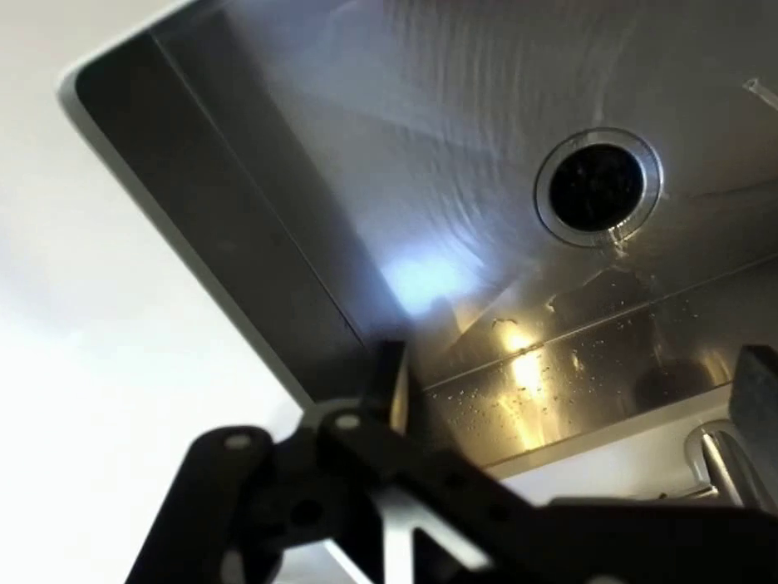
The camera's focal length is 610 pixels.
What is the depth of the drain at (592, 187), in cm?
55.2
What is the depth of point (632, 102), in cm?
52.1
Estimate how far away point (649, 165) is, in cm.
55.0
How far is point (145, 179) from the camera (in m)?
0.398
